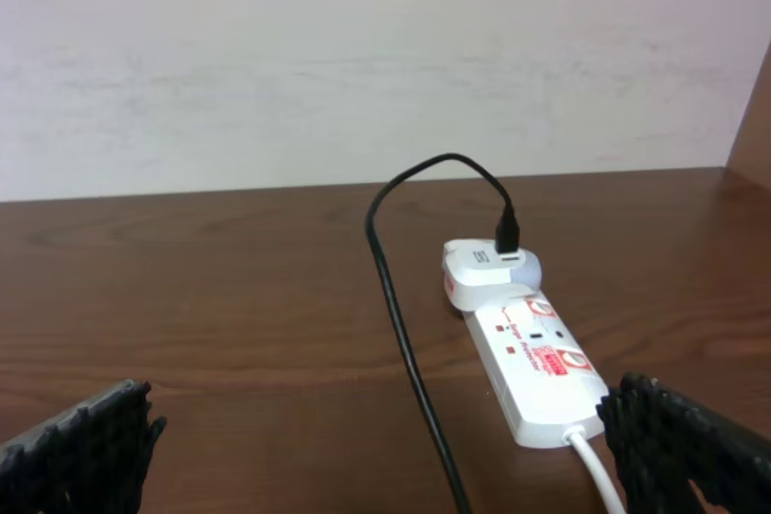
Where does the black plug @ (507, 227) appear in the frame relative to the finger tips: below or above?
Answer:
above
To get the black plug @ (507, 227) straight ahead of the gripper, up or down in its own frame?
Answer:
down
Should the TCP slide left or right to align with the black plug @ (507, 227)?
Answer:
right
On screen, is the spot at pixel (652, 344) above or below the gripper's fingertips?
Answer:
above
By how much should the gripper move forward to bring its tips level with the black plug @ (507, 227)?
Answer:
roughly 0.255 metres
